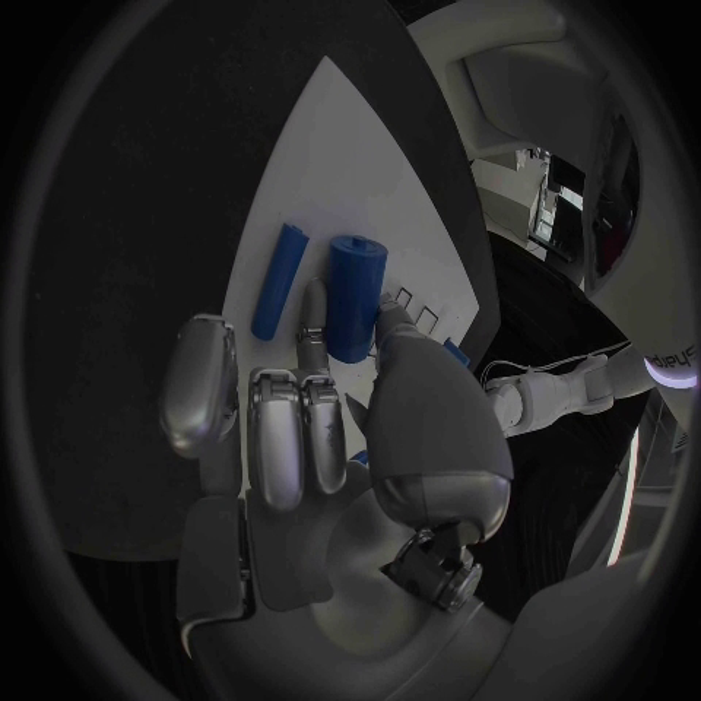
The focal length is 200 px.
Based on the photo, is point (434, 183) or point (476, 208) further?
point (476, 208)

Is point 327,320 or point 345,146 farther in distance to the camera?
point 327,320

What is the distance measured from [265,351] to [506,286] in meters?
1.556

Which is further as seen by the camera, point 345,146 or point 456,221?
point 456,221

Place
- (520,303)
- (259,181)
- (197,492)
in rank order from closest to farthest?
(259,181) < (197,492) < (520,303)

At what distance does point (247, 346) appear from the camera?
0.116 meters

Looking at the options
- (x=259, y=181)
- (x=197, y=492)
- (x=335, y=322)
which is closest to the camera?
(x=259, y=181)

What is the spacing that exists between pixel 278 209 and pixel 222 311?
0.054m

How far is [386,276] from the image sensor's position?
0.504 ft

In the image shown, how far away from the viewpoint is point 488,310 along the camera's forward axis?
39.1cm

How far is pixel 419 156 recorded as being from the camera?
113 mm

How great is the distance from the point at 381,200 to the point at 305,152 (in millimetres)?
58

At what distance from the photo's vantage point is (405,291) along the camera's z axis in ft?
0.514

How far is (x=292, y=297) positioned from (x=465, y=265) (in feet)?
0.744

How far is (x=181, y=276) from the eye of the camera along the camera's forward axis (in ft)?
0.254

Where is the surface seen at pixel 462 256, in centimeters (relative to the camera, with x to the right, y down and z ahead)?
(14.4, -9.3, 20.9)

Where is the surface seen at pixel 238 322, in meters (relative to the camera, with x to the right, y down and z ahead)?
(-0.063, -0.013, 0.105)

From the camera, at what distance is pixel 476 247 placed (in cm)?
22.3

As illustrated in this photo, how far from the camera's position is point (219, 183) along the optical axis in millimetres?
67

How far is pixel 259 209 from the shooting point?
3.23 inches

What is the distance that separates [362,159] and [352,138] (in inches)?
0.50

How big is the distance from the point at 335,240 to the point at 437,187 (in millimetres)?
108

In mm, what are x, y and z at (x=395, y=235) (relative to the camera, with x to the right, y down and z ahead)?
(37, -70, 138)
